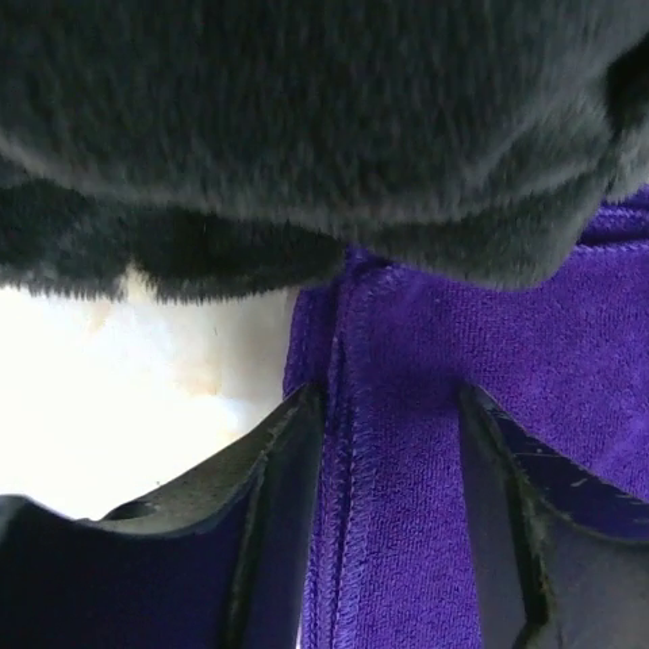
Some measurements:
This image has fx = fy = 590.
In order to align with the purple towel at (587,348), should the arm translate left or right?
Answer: Right
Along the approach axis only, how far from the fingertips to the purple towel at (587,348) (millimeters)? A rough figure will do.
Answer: 19 millimeters
